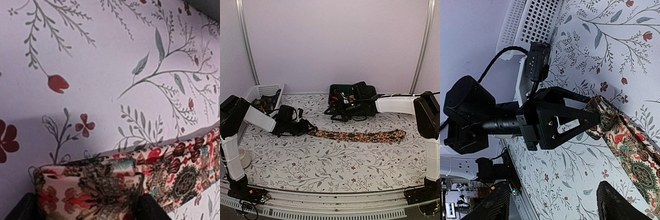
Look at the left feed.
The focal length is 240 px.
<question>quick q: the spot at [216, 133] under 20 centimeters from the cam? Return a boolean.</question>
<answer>false</answer>
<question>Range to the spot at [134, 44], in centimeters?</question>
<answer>16.0 centimeters</answer>
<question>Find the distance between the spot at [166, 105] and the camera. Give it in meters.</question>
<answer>0.182 meters</answer>
